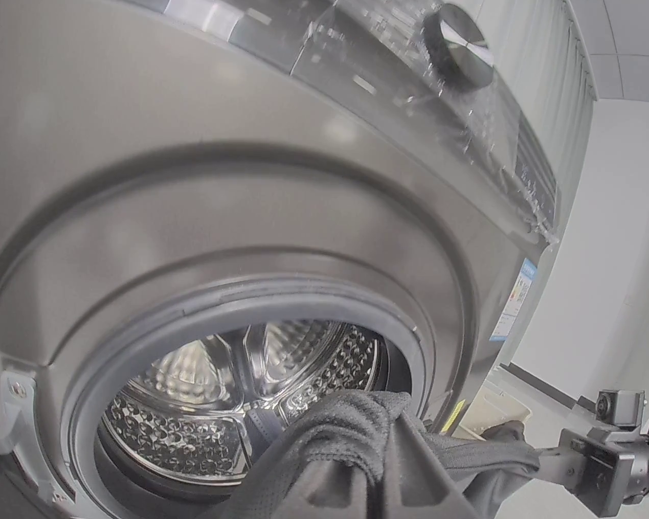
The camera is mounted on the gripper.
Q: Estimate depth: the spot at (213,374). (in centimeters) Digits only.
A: 47.6
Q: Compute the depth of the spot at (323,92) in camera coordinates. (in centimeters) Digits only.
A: 11.8
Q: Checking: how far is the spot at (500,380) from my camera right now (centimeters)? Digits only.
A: 175.8
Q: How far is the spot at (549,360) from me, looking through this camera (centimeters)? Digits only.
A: 165.7
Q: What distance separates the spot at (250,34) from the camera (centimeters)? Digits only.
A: 9.5
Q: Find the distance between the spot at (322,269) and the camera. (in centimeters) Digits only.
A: 16.5
